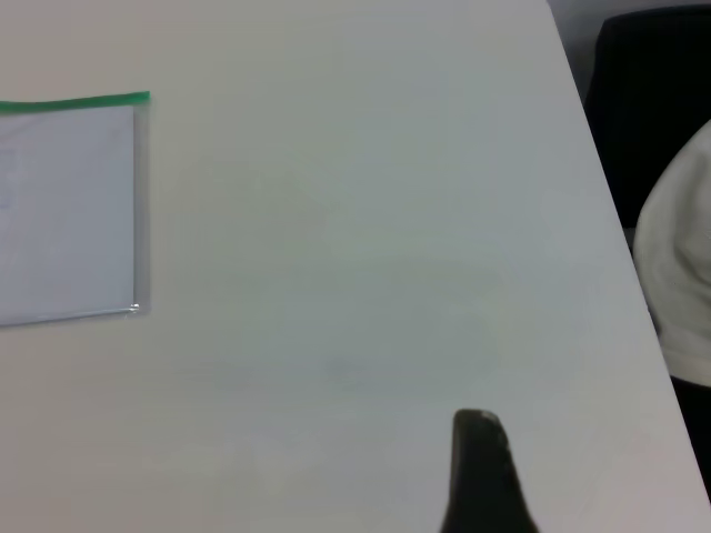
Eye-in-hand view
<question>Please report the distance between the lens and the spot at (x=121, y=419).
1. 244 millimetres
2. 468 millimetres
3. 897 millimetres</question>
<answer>2</answer>
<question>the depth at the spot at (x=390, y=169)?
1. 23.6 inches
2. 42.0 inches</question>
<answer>1</answer>
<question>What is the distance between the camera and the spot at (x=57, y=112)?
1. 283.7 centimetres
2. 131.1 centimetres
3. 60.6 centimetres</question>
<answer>3</answer>
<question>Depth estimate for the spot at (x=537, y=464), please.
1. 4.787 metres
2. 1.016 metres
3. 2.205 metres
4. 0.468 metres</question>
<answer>4</answer>
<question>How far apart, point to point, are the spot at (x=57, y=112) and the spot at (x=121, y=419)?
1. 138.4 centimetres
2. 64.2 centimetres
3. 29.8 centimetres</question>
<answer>3</answer>
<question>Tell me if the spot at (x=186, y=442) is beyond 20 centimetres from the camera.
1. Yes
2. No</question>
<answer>1</answer>
